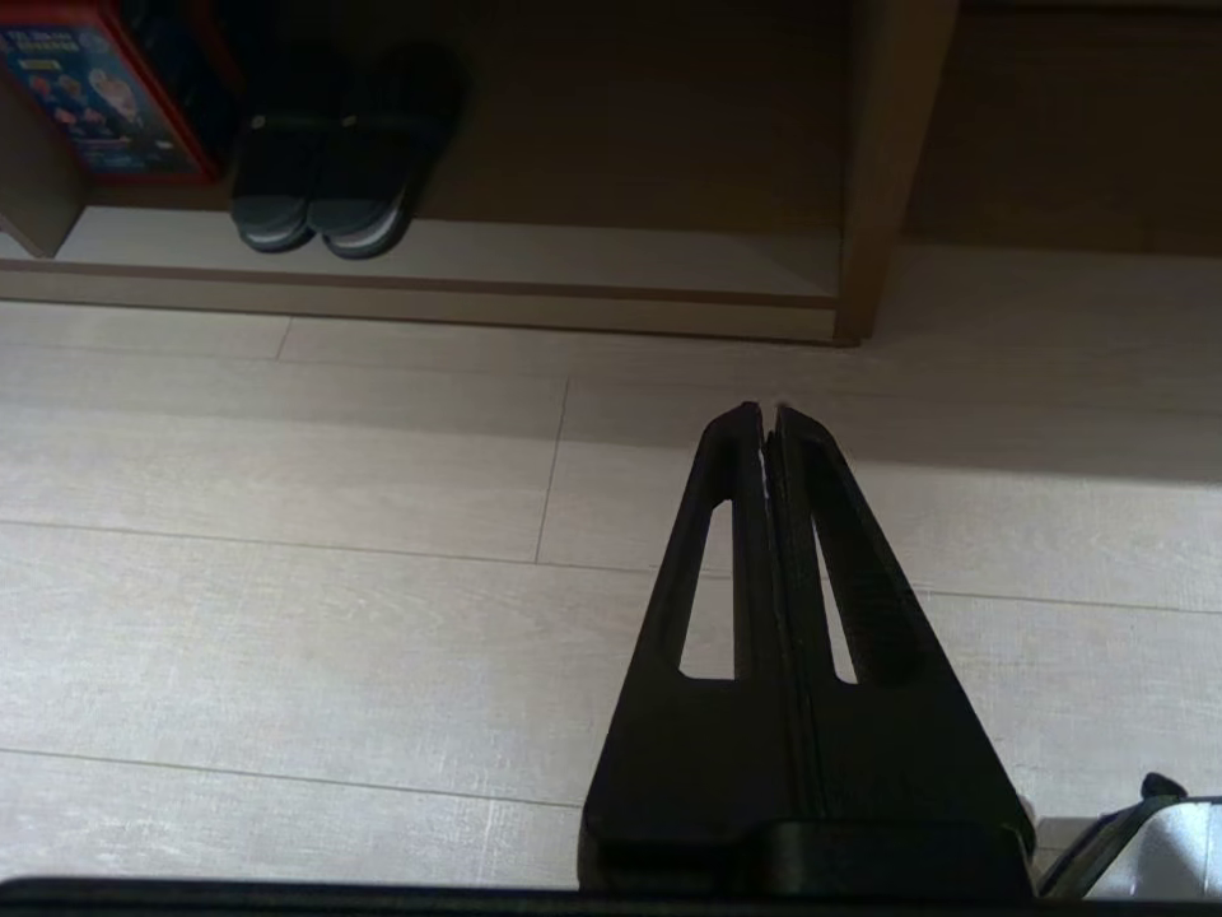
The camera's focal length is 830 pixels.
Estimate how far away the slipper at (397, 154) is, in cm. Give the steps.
True size: about 10.0 cm
Opposite edges: (341, 128), (429, 170)
Size in the image = sqrt((429 - 341)^2 + (170 - 128)^2) = 98 px
Depth = focal length * true size / size in the image = 830 * 10.0 / 98 = 84.7 cm
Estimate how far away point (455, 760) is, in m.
0.676
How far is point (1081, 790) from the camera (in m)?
0.648
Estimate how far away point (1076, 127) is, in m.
0.942
